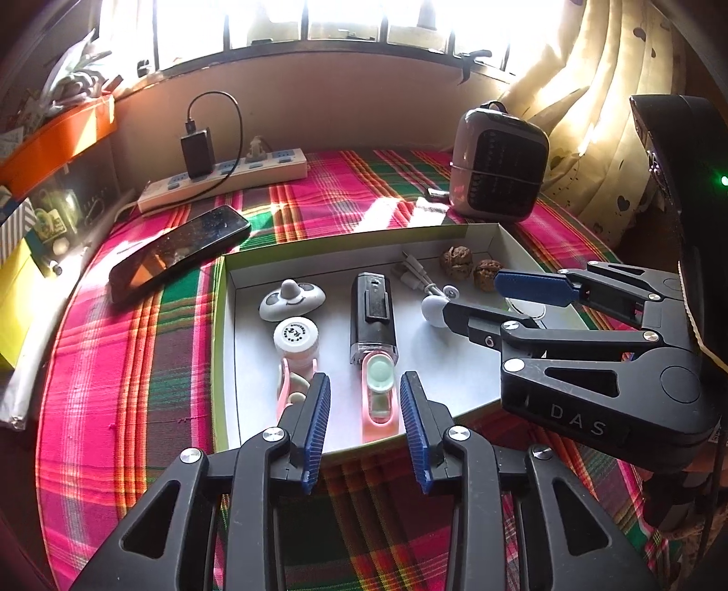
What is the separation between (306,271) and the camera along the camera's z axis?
0.213 meters

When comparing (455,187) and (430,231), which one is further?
(455,187)

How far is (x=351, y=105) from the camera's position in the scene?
407mm

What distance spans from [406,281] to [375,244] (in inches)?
1.48

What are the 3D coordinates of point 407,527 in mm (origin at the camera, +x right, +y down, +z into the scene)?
(22, 111, 109)

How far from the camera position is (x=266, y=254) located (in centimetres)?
19.2

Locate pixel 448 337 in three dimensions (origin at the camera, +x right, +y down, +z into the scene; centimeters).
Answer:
(5.8, 2.0, 18.8)

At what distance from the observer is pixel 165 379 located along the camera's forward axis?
0.151 metres

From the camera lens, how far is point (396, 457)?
0.440 ft

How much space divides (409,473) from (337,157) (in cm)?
45.0

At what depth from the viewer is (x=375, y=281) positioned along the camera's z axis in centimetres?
18.9

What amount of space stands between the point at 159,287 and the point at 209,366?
106mm

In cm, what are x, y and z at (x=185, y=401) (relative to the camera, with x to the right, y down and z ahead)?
(-11.2, 5.8, 14.3)

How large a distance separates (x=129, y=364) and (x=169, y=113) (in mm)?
455

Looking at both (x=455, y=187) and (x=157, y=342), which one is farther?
(x=455, y=187)

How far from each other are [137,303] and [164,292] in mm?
30

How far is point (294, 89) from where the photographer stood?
36.3cm

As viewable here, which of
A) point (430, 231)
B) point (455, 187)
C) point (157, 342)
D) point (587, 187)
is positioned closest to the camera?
point (157, 342)

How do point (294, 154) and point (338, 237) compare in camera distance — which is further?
point (294, 154)

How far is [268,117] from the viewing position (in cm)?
38.9

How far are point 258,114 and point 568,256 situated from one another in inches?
20.84

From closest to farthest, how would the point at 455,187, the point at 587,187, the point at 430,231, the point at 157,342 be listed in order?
1. the point at 157,342
2. the point at 430,231
3. the point at 455,187
4. the point at 587,187

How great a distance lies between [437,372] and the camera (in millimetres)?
169
